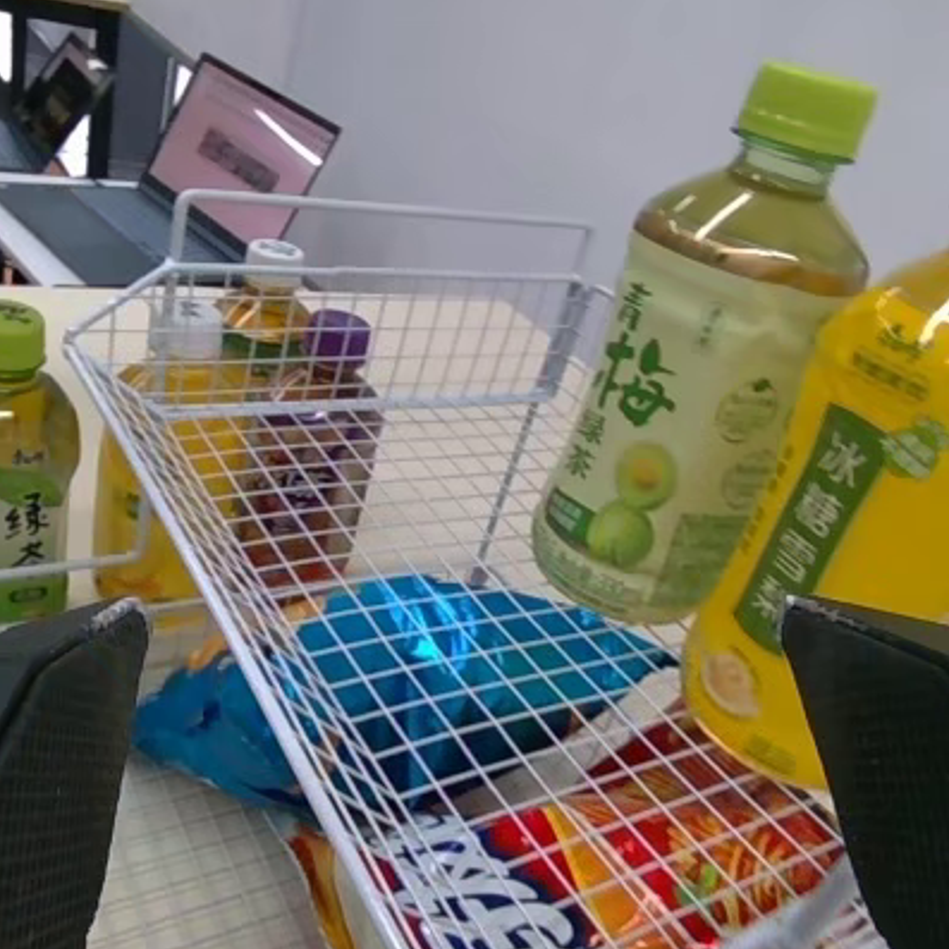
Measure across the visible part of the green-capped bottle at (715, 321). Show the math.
Real size ≈ 15.0 cm
Edges: (578, 601), (836, 78)
Apparent size = √((836 - 578)² + (601 - 78)²) = 583 px
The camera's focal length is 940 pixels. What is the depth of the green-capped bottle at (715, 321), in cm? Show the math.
Depth = focal length · real size / apparent size = 940 · 15.0 / 583 = 24.2 cm
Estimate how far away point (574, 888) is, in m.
0.260
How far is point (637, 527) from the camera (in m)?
0.264
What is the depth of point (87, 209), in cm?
119.9
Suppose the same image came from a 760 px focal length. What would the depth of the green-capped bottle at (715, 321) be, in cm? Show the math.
Depth = focal length · real size / apparent size = 760 · 15.0 / 583 = 19.6 cm
